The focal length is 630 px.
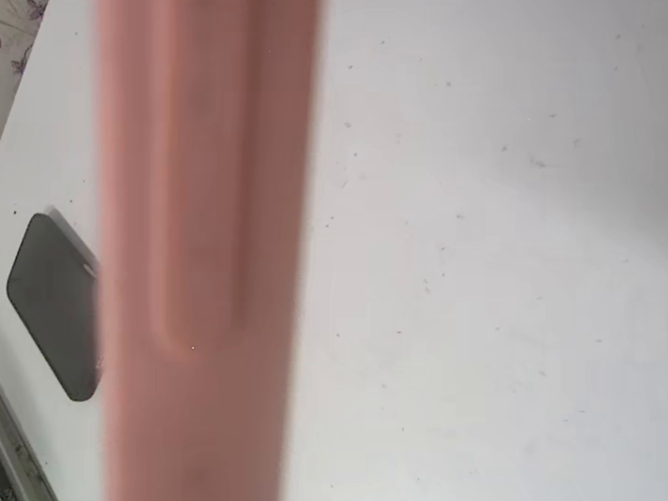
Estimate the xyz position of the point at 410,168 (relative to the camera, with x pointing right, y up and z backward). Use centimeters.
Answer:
(2.9, 3.2, -29.2)

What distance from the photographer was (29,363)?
0.450 m

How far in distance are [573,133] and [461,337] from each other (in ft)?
0.257

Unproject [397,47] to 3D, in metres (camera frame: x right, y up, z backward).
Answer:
(0.025, 0.085, -0.309)

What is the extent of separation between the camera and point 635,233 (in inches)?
9.41

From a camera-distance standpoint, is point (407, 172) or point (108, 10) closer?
point (108, 10)

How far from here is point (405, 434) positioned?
0.267 metres

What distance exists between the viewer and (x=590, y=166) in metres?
0.252

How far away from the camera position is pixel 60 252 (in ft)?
1.424

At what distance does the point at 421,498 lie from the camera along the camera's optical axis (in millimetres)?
258

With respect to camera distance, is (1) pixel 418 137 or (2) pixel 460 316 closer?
(2) pixel 460 316

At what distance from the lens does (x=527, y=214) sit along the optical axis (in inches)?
10.21

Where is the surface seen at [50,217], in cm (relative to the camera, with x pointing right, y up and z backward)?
(-22.1, 2.5, -46.2)

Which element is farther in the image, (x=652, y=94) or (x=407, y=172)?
(x=407, y=172)

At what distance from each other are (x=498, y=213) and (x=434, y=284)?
0.114ft

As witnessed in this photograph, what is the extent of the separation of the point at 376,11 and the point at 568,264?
146 mm

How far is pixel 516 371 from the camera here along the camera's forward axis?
250mm

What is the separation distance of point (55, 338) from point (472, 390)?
0.295 metres

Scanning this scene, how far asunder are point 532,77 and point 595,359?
102mm

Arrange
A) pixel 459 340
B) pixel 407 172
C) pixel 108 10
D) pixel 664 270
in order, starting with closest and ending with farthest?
pixel 108 10
pixel 664 270
pixel 459 340
pixel 407 172

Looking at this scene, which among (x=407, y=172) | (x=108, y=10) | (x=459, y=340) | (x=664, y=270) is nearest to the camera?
(x=108, y=10)

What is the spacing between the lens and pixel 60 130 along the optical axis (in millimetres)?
486

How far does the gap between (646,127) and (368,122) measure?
0.108 metres
